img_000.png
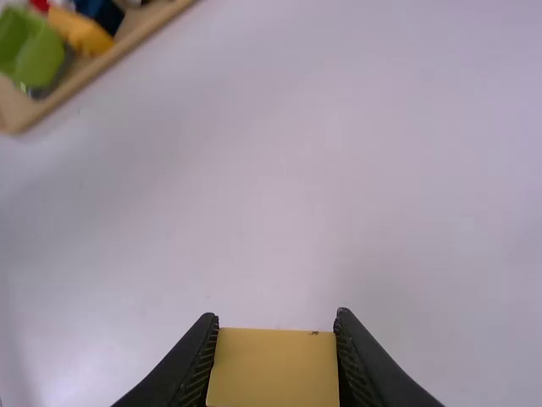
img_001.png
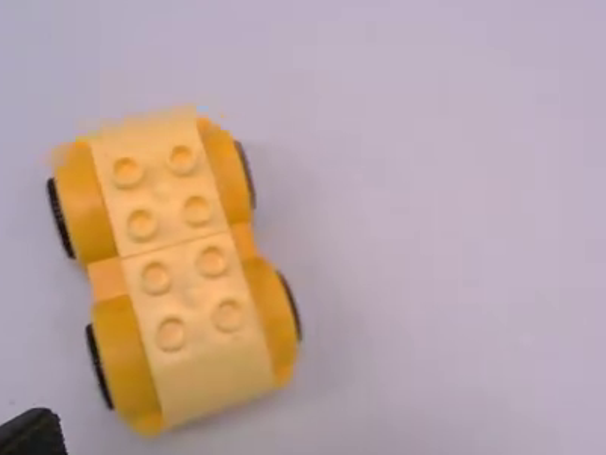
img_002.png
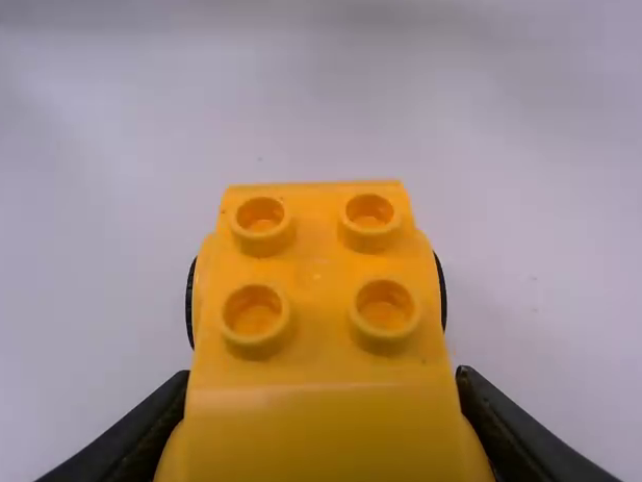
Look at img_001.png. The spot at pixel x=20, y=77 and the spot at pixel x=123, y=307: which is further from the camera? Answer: the spot at pixel x=20, y=77
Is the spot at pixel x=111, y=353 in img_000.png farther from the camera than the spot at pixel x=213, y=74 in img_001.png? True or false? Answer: true
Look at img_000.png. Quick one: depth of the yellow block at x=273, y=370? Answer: 8.3 centimetres
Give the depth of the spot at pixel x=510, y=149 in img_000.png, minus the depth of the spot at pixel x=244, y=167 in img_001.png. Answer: 3.7 centimetres
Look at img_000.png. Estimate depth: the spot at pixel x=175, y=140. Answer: 30.5 centimetres
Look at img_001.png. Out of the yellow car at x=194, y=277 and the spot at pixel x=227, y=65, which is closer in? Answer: the yellow car at x=194, y=277
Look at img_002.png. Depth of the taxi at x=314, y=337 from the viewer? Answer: 6.4 centimetres
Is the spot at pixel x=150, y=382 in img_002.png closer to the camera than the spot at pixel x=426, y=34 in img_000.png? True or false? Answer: true
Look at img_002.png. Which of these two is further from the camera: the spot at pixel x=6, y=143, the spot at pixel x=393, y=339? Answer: the spot at pixel x=6, y=143
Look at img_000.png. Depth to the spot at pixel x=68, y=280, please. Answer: 30.8 centimetres
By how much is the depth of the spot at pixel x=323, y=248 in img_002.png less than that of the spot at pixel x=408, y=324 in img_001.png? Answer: 14.5 centimetres
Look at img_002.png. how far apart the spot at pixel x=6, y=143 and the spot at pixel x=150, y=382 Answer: 14.2 centimetres
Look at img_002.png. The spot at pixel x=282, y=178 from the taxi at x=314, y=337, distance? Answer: 10.6 centimetres
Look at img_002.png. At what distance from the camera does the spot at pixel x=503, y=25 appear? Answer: 25.0 centimetres
